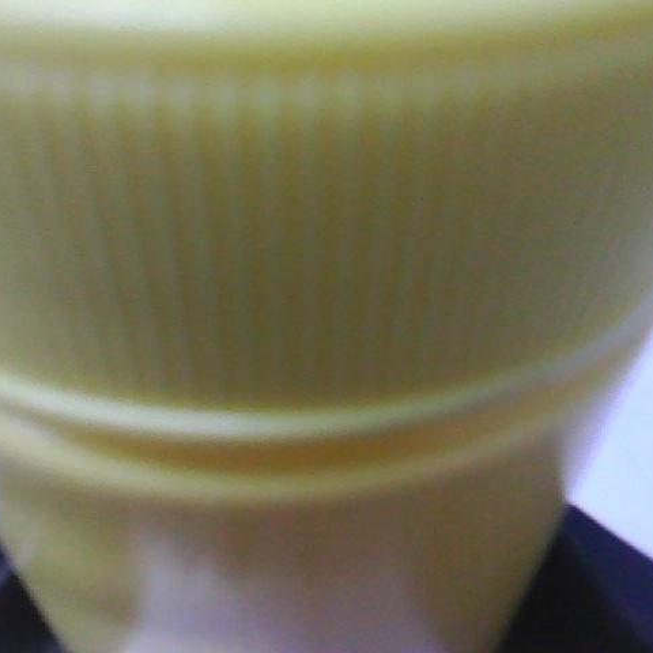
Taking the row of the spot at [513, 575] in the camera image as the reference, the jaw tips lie above it.
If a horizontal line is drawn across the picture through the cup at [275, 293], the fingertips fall below it.
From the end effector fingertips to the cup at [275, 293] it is 0.037 m.
